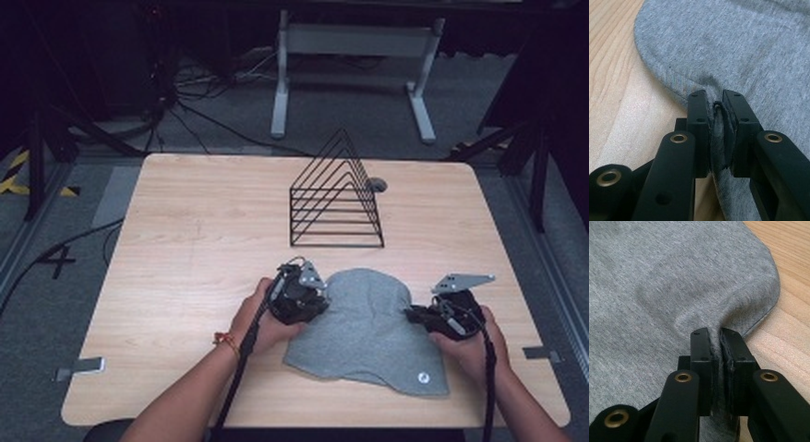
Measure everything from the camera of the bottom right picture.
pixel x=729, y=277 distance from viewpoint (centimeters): 11.3
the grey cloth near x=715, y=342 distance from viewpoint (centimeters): 9.3
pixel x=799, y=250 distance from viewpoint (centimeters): 13.8
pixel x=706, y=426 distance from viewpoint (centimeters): 8.5
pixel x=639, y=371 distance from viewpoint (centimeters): 9.6
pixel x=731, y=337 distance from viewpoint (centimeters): 8.9
